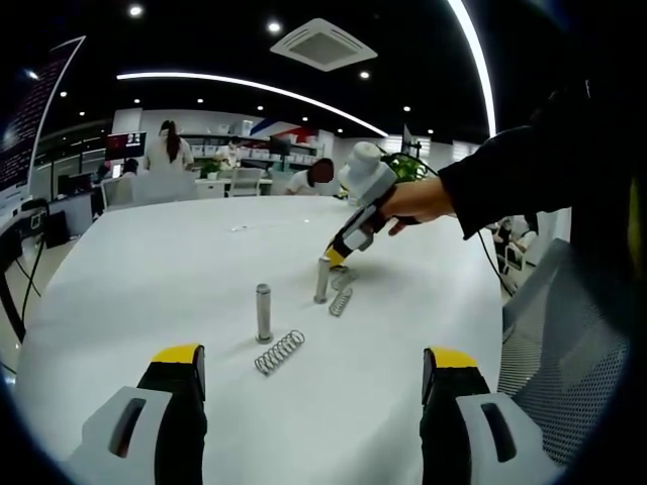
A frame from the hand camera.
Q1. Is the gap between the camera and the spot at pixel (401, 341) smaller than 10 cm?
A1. no

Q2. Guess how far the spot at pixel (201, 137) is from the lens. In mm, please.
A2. approximately 4523 mm

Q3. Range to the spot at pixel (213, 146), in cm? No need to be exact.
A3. approximately 479 cm

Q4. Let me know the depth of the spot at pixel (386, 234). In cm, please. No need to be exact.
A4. approximately 64 cm

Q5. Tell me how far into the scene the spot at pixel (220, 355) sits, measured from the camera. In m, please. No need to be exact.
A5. approximately 0.16 m

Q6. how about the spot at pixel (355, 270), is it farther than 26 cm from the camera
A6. yes

